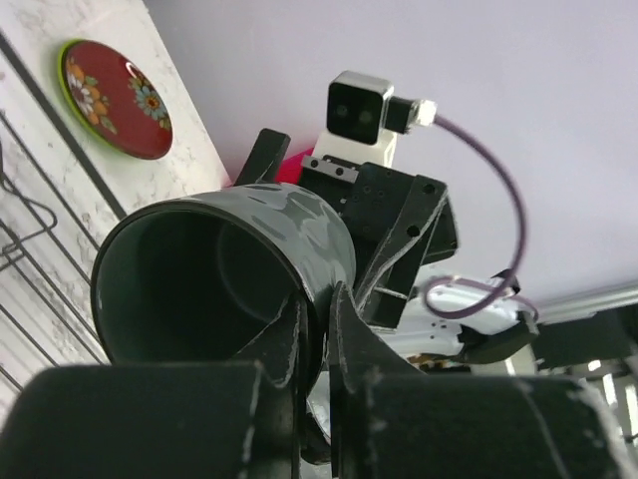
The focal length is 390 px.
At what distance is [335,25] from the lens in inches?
26.82

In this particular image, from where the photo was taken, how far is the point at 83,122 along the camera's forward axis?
439 millimetres

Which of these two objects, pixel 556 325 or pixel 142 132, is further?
pixel 556 325

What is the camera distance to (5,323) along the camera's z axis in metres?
0.322

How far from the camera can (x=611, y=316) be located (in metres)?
0.906

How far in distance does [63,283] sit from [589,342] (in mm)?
1071

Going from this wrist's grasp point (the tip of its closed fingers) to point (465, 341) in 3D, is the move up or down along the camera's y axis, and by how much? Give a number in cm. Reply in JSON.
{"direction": "down", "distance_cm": 12.0}

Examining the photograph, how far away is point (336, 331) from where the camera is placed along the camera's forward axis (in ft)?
0.309

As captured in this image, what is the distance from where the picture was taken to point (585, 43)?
0.643m

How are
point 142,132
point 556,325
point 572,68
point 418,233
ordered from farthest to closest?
point 556,325, point 572,68, point 142,132, point 418,233

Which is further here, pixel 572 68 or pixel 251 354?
pixel 572 68

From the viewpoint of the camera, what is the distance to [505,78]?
2.234 feet

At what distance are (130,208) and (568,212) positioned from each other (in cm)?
78.2

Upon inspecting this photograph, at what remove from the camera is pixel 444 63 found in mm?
685

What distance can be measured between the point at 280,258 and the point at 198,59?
29.04 inches

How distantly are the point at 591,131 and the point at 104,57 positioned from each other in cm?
79.5

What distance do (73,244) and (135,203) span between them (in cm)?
11.5

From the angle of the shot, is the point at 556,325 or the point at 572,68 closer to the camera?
the point at 572,68

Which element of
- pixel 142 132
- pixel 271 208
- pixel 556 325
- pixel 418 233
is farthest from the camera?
pixel 556 325

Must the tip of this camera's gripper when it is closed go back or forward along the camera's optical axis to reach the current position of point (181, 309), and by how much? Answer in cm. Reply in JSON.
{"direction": "forward", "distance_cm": 2.8}

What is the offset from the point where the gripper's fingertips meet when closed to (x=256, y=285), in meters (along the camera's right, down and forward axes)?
(-0.032, 0.003, 0.043)

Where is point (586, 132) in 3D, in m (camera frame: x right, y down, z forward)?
(0.476, -0.198, 0.702)

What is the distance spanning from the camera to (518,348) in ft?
1.712

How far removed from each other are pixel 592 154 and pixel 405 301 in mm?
680

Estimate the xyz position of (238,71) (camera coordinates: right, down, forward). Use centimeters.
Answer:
(-16.2, -32.0, 73.3)

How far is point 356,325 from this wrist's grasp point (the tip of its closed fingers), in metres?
0.052

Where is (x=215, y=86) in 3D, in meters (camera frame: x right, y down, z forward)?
(-0.210, -0.298, 0.749)
